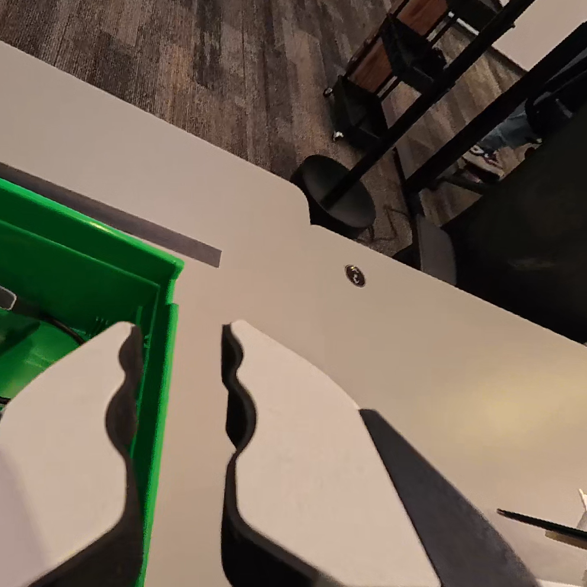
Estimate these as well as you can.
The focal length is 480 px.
* **3D distance between point <326, 250> and the green bin at <167, 286>:** 375 mm
* **the green bin at <167, 286> vs point <536, 574> farther:** Point <536, 574>
* **sensor-to-point <171, 330> distance:** 266 mm
* **camera-nearest of point <406, 381> and point <107, 319>:** Point <107, 319>
* **straight-line distance point <536, 574> to point <29, 371>:** 584 mm
